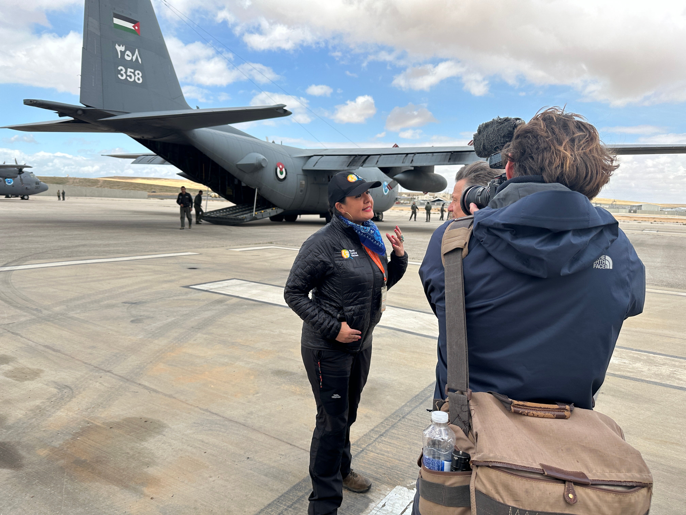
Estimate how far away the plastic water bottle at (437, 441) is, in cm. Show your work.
Edge pixels: (440, 410), (437, 470)
Physical size ~ 18.5 cm
Size in the image = sqrt((440 - 437)**2 + (470 - 410)**2) = 60 px
Focal length ~ 430 px
Distance = focal length * physical size / size in the image = 430 * 18.5 / 60 = 132.6 cm
